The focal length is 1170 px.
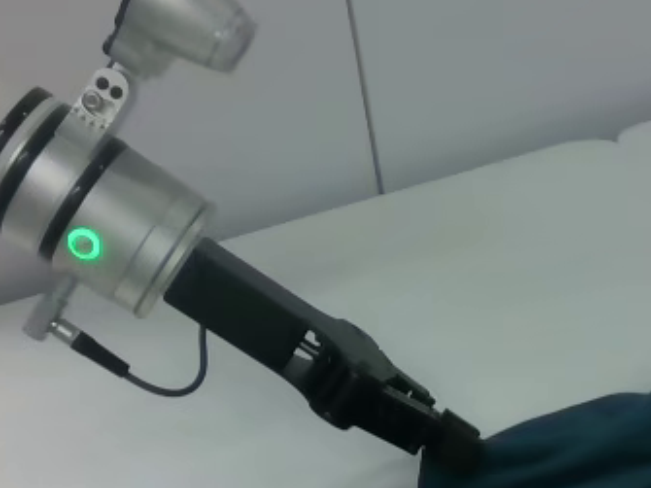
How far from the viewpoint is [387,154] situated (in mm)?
823

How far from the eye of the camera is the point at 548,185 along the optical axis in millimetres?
782

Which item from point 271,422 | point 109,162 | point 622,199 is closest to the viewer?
point 109,162

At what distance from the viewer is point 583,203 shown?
2.454 feet

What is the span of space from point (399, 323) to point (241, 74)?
214 millimetres

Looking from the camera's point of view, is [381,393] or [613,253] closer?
[381,393]

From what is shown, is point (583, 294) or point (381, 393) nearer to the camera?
point (381, 393)

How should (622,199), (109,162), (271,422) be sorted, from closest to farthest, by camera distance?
(109,162)
(271,422)
(622,199)

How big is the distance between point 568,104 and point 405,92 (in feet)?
0.419

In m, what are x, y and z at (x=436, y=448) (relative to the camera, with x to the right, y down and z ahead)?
(0.047, 0.088, 0.498)

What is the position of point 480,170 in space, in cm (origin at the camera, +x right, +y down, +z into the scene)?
(10.9, -5.2, 82.8)

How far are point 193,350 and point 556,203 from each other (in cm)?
25.5

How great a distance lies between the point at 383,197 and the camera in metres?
0.817

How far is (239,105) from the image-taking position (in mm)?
780

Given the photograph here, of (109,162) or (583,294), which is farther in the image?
(583,294)

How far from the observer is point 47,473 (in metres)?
0.590

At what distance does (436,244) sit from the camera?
2.415 feet

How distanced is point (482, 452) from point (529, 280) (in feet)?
0.586

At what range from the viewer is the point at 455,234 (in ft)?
2.435

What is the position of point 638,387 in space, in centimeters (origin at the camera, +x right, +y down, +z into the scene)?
(15.1, 6.9, 55.8)

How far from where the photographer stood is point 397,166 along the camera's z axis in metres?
0.829

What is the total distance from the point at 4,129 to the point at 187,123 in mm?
347

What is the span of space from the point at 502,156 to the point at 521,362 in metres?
0.282
